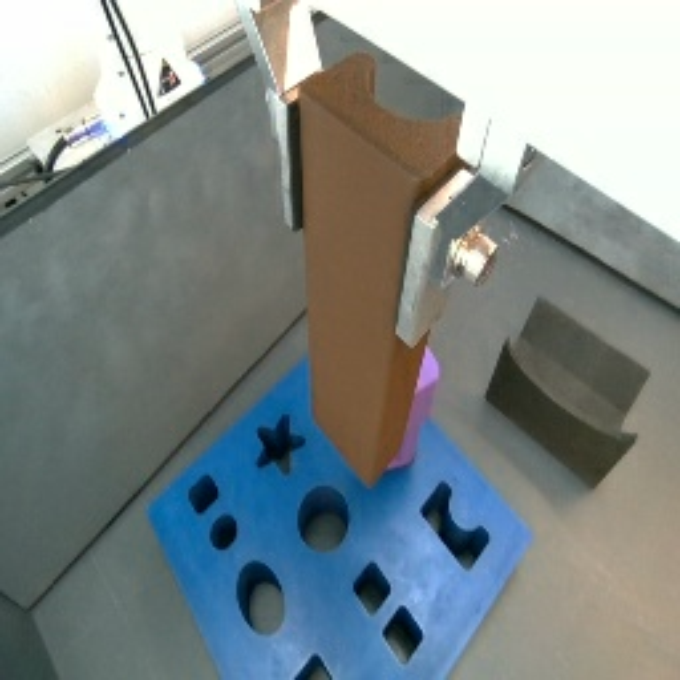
(1) Tell which is farther away: the spot at pixel 354,245 or the spot at pixel 290,492.
Solution: the spot at pixel 290,492
(2) How far are the spot at pixel 22,415 and the spot at pixel 208,126 from each other? No need to be exact. Say it as you would aloud.
Solution: two hundred seventy-three millimetres
(3) quick check: the spot at pixel 370,413 or the spot at pixel 147,524 closer to cam?
Solution: the spot at pixel 370,413
(4) Which sits further from the lens, the spot at pixel 208,126 or the spot at pixel 22,415?
Solution: the spot at pixel 208,126
(5) How far from the camera would you say the spot at pixel 123,479 is? No need to be exact. Say it as you would aloud.
Solution: four hundred millimetres
(6) Could you work out the distance between the spot at pixel 354,245 and the spot at pixel 370,413? No need to be exact. Say it as you would aloud.
Solution: sixty-four millimetres
(7) Length of the straight line joining the spot at pixel 123,479 and the spot at pixel 290,492? No need to be exact. Say it as you would aloud.
Solution: one hundred seventy-three millimetres
